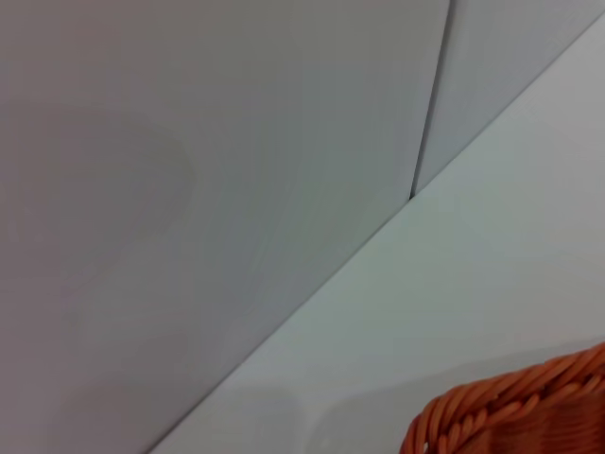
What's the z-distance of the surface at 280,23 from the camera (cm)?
Roughly 16.7 centimeters from the viewpoint.

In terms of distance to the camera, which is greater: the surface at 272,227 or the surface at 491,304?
The surface at 491,304 is the farther one.

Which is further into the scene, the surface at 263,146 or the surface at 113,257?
That's the surface at 263,146.

